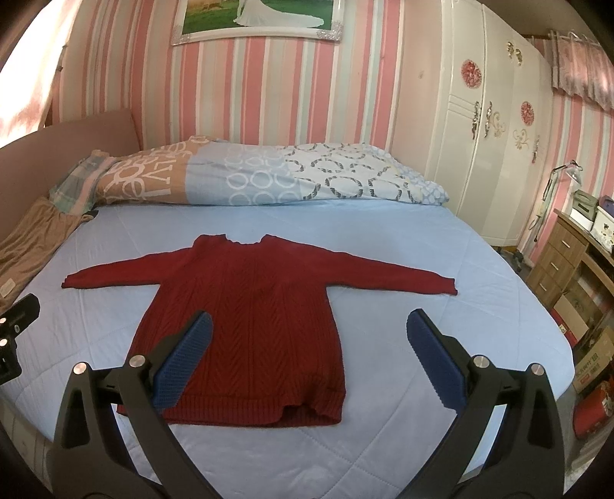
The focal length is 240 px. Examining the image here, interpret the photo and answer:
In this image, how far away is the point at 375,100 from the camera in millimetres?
1614

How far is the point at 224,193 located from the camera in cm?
91.8

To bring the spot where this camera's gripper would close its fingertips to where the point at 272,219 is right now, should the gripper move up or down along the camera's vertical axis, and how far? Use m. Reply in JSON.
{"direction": "up", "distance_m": 0.134}

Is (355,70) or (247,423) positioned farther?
(355,70)

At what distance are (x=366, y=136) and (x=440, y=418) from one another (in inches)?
76.34

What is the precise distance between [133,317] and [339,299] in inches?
19.11

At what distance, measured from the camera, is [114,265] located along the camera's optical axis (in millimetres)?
545

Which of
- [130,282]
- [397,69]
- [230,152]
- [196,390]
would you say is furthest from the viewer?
[397,69]

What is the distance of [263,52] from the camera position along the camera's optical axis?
132.9 cm

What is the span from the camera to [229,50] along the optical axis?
127.7 cm

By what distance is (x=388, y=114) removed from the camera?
1.682 m

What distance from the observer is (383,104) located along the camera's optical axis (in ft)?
5.360

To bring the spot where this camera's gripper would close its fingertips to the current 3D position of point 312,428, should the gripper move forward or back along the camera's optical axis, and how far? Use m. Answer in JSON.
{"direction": "forward", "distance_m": 0.157}

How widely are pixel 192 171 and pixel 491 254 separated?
129.8cm

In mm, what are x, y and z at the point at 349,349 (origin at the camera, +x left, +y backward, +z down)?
(-81, -425, 200)

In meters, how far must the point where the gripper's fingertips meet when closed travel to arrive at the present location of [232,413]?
0.286

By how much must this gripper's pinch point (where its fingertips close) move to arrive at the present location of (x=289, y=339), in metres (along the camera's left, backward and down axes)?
(0.035, -0.292, 0.140)

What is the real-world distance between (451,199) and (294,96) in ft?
4.592

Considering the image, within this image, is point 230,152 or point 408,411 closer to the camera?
point 408,411

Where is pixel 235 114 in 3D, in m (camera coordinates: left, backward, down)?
(0.560, -1.587, -1.017)

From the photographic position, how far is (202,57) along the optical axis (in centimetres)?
126.6

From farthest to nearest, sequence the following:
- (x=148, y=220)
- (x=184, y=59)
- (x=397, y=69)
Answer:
(x=397, y=69) → (x=184, y=59) → (x=148, y=220)

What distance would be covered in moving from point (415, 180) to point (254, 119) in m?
1.266

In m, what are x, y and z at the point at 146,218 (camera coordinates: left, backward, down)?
(0.658, -0.806, -0.109)

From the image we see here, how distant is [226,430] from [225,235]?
0.563 m

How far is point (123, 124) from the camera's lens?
1294 mm

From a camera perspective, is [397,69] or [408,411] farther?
[397,69]
